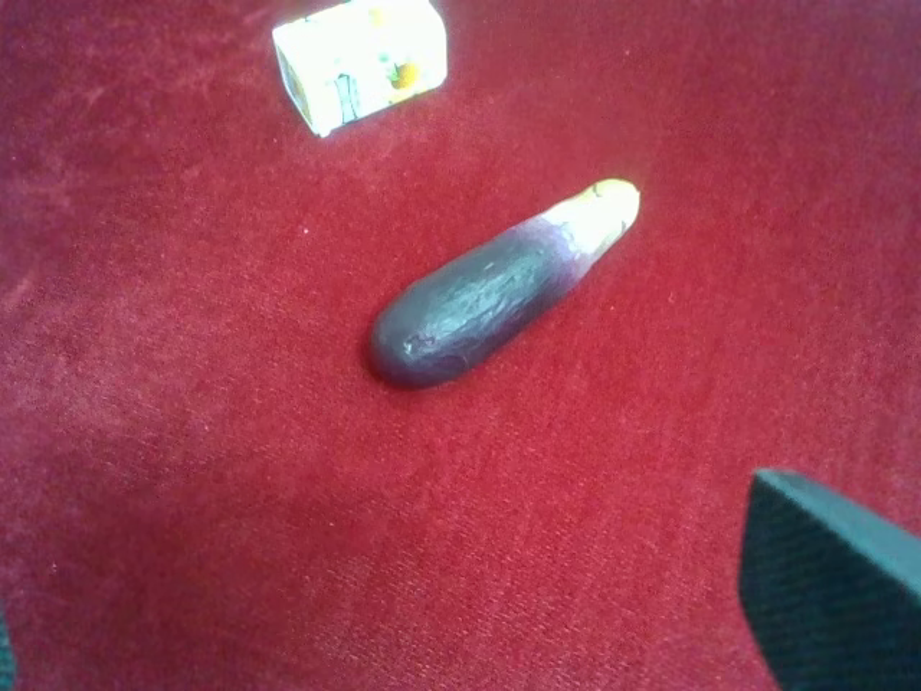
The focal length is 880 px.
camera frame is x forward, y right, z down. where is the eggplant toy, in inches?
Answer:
(14.4, 0.5, -1.1)
